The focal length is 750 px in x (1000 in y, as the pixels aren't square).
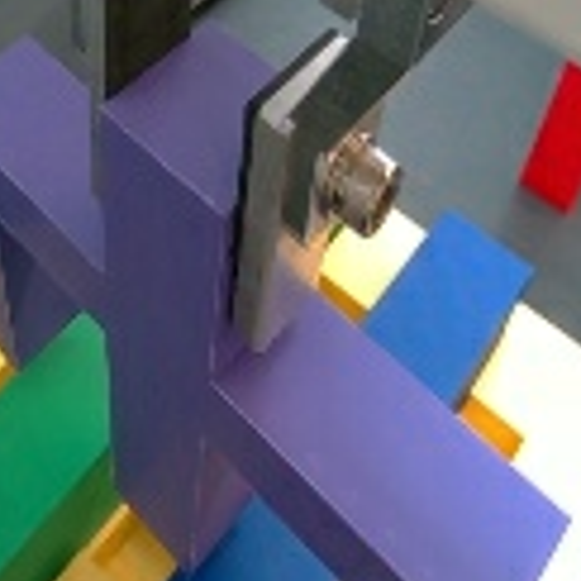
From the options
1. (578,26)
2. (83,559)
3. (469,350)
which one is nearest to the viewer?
(578,26)

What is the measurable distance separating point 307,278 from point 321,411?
0.81 inches

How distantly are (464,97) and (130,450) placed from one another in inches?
14.22

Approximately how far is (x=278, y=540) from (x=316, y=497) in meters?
0.082

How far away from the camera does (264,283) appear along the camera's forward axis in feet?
0.423

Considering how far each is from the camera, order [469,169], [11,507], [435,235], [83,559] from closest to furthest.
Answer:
[11,507], [83,559], [435,235], [469,169]

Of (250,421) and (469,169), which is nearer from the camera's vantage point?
(250,421)

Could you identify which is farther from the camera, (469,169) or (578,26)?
(469,169)

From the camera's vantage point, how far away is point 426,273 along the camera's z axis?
28.7 centimetres

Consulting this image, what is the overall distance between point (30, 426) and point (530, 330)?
0.660ft

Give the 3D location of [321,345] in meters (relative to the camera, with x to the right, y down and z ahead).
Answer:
(0.006, 0.009, 0.158)

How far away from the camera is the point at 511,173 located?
1.515 ft

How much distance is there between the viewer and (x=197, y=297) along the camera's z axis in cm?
13.8

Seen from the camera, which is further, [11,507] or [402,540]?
[11,507]

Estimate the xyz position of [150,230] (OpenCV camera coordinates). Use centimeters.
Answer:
(-2.6, -0.8, 13.9)

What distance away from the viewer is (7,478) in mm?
212

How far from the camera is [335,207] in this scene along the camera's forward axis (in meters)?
0.119

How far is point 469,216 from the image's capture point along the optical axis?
1.432ft

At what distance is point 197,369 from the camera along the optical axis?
14.8cm

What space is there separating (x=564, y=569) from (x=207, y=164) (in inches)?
7.45

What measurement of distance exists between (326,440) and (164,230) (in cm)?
4.3

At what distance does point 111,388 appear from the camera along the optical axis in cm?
17.8

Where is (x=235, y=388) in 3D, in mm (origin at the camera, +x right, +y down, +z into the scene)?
(-11, 15, 148)
